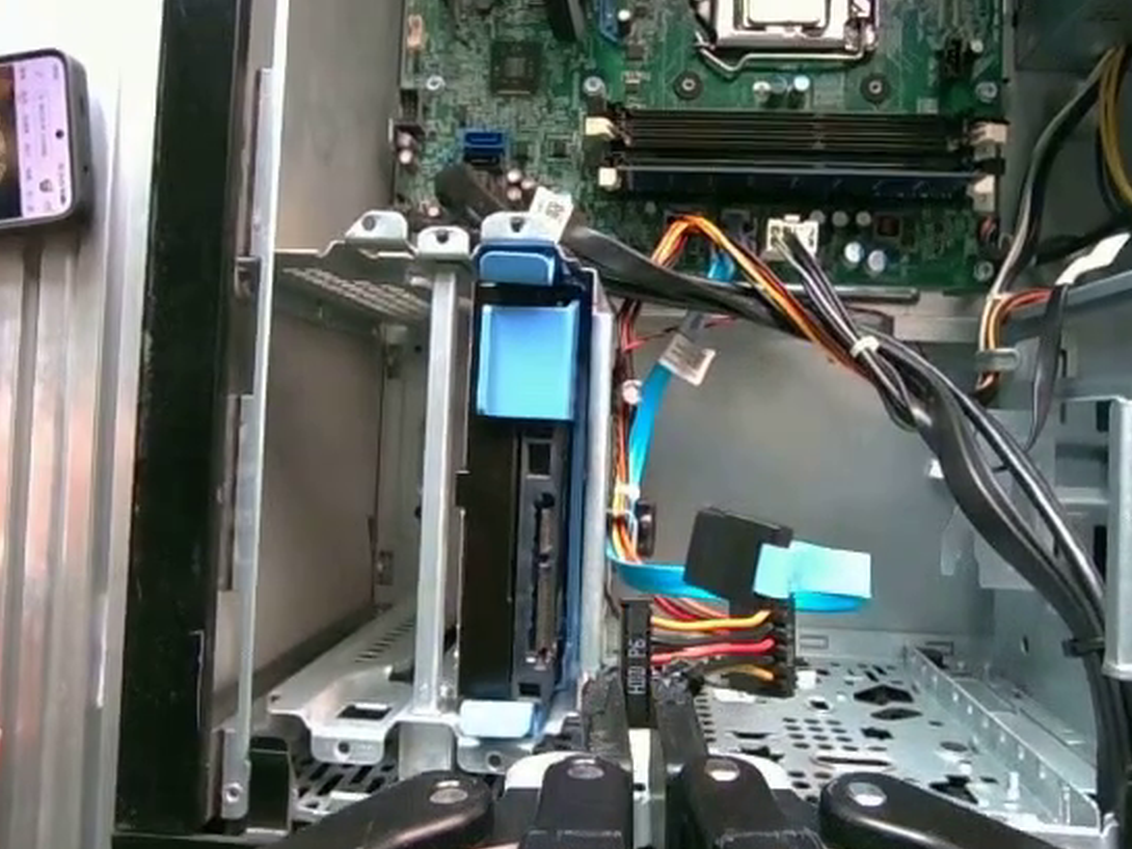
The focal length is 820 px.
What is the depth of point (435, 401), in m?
0.20
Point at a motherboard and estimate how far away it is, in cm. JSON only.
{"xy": [765, 59], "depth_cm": 33.3}
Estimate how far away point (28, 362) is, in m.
0.37
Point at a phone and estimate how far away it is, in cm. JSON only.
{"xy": [9, 165], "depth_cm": 36.2}
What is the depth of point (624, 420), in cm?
27.7
